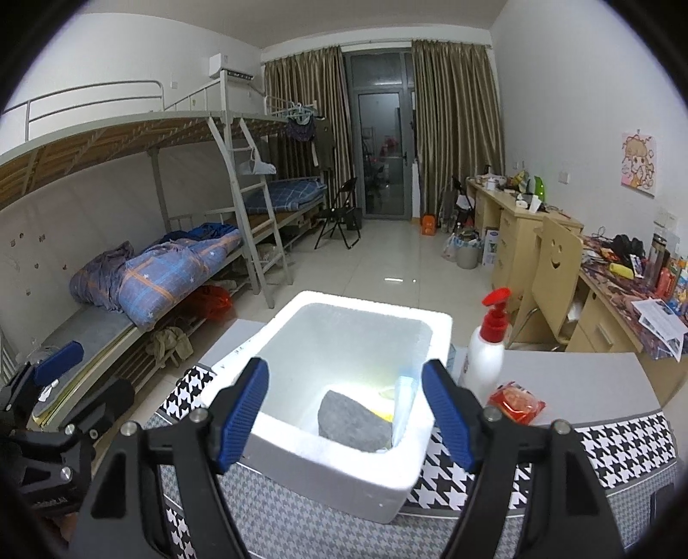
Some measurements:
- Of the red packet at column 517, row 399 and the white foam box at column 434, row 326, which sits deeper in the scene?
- the red packet
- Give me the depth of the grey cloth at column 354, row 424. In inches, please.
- Looks like 9.1 in.
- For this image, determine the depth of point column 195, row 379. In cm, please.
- Estimated at 39.8 cm.
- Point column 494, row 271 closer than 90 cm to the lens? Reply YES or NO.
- NO
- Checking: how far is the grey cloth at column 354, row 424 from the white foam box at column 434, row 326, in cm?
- The distance is about 12.2 cm.
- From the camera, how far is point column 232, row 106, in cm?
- 258.1 cm, roughly.
